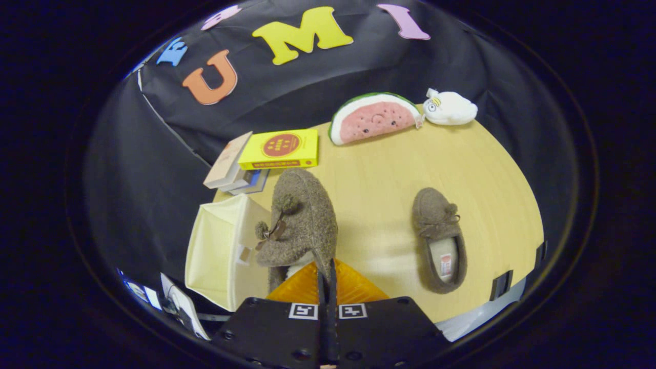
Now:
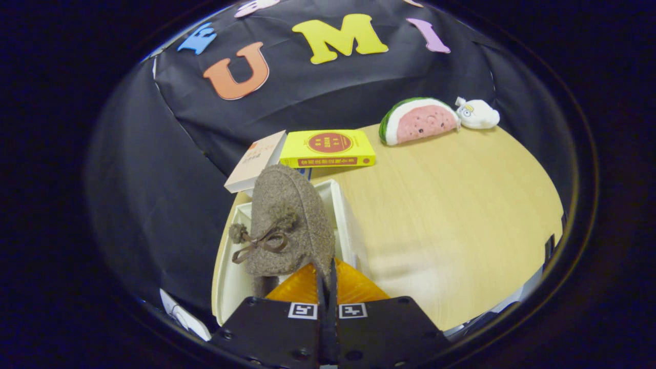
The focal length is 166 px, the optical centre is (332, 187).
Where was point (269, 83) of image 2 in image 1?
[239, 87]
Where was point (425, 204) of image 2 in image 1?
[345, 209]
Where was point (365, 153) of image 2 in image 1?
[306, 156]
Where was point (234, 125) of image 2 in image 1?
[215, 127]
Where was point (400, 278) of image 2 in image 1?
hidden
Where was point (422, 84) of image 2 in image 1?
[392, 75]
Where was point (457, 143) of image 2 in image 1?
[415, 142]
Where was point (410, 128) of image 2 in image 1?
[353, 129]
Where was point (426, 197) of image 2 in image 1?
[349, 201]
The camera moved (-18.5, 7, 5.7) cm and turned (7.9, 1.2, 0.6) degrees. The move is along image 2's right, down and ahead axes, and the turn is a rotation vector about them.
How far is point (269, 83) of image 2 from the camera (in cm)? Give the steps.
In image 1: (239, 87)
Lens distortion: too large to triangulate
Depth by eye ≈ 56.0 cm
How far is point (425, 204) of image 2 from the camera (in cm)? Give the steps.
In image 1: (345, 209)
Lens distortion: too large to triangulate
Depth by eye ≈ 33.1 cm
